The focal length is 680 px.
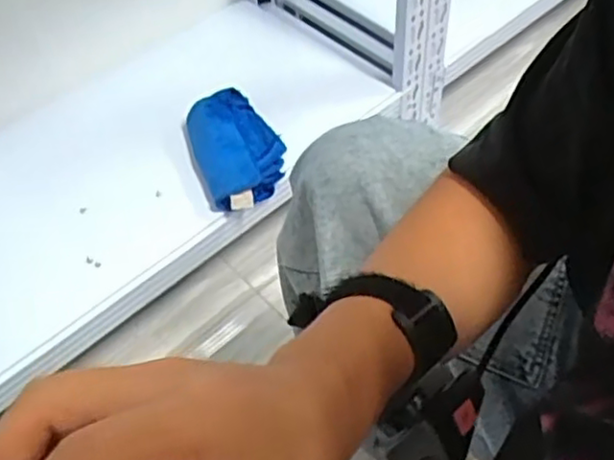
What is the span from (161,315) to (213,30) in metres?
0.494

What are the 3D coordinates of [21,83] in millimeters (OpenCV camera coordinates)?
(-505, -259, 1197)

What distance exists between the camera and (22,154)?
40.74 inches

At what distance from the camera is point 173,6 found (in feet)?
4.072

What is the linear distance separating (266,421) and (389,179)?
301 mm

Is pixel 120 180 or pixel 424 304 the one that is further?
pixel 120 180

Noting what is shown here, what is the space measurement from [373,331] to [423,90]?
32.99 inches

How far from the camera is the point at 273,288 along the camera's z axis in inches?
39.91

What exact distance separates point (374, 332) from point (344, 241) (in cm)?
21.4

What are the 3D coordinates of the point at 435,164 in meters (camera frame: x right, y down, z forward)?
(0.098, -0.050, 0.517)

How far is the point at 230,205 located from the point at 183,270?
11.2 centimetres

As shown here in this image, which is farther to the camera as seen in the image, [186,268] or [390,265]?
[186,268]

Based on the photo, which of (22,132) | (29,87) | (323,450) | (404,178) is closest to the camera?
(323,450)

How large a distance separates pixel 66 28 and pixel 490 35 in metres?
0.715

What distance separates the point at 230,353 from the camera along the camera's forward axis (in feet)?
3.228

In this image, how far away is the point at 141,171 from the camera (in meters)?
0.970

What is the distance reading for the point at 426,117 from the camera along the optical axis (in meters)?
1.151

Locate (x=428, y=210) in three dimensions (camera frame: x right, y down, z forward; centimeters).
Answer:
(7.1, -1.2, 39.7)

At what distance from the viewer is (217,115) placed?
0.969 meters

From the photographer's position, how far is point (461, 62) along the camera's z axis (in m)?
1.132

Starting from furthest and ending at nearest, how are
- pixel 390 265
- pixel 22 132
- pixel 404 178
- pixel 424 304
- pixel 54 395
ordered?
pixel 22 132, pixel 404 178, pixel 390 265, pixel 424 304, pixel 54 395

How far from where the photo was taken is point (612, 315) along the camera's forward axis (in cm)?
30.1

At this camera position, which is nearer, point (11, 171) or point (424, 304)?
point (424, 304)
